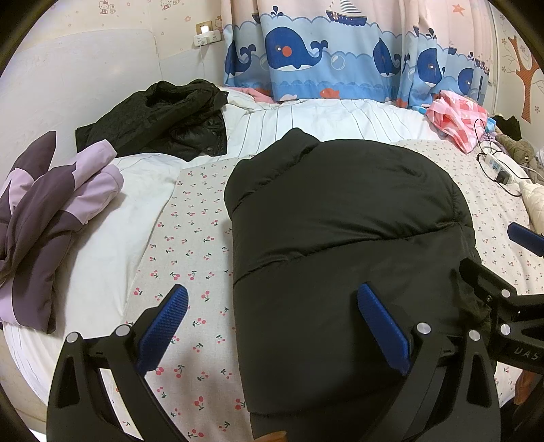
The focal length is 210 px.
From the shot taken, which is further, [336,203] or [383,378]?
[336,203]

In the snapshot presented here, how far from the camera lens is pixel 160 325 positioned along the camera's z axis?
0.077 metres

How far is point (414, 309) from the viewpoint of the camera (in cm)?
9.8

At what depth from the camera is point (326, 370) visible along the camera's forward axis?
9.3 cm

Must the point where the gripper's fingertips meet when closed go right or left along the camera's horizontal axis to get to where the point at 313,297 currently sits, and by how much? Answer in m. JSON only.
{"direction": "right", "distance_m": 0.026}

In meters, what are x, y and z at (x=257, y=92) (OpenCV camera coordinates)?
(-0.069, -0.646, 0.838)

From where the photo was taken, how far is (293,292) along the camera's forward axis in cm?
13.6

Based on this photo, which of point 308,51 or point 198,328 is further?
point 308,51

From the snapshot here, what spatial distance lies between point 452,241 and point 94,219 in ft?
1.610

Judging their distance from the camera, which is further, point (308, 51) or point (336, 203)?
point (308, 51)

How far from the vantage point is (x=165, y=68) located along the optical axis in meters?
0.819

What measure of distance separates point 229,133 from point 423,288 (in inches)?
28.73

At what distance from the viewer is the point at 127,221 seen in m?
0.313

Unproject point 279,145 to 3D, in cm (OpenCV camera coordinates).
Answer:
(0.9, -10.9, 25.7)

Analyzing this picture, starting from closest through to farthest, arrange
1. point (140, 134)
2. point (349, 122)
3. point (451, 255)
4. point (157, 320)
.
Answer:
point (157, 320)
point (451, 255)
point (140, 134)
point (349, 122)

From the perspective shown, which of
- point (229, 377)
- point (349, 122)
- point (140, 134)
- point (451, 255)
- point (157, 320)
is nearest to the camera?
point (157, 320)

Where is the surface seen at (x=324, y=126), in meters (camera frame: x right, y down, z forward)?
(0.187, -0.367, 0.670)

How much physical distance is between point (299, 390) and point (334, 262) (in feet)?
0.287

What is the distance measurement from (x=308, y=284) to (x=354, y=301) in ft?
0.112

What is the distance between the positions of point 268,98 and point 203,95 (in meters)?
0.447

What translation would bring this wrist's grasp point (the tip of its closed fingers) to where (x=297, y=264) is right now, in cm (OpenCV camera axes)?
(1.9, -0.9, 2.2)

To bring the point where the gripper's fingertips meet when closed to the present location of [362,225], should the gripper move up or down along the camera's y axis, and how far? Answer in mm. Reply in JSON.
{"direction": "up", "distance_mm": 38}

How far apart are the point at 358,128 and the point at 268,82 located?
530mm

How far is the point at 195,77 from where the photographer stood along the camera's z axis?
889mm

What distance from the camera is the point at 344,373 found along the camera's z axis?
3.50 inches

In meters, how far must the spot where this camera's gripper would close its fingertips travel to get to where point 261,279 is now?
0.029

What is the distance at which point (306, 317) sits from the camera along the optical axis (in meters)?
0.119
